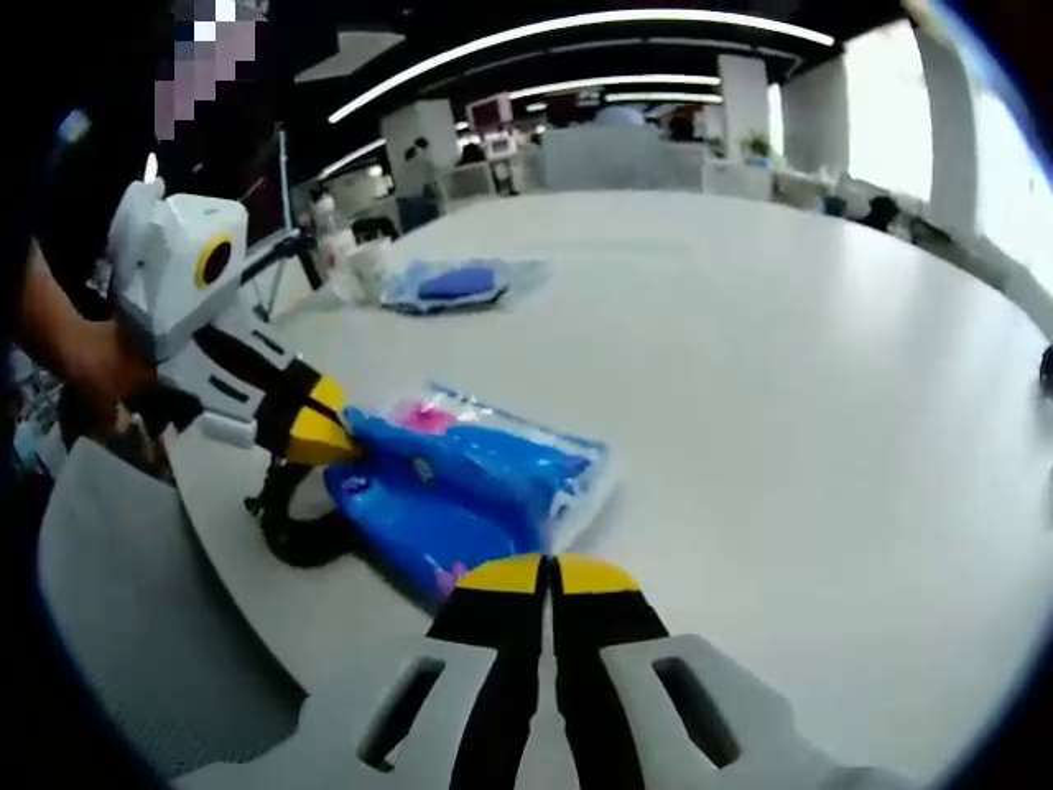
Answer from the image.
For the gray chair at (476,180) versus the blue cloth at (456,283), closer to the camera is the blue cloth.
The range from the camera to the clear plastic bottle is 0.427m.
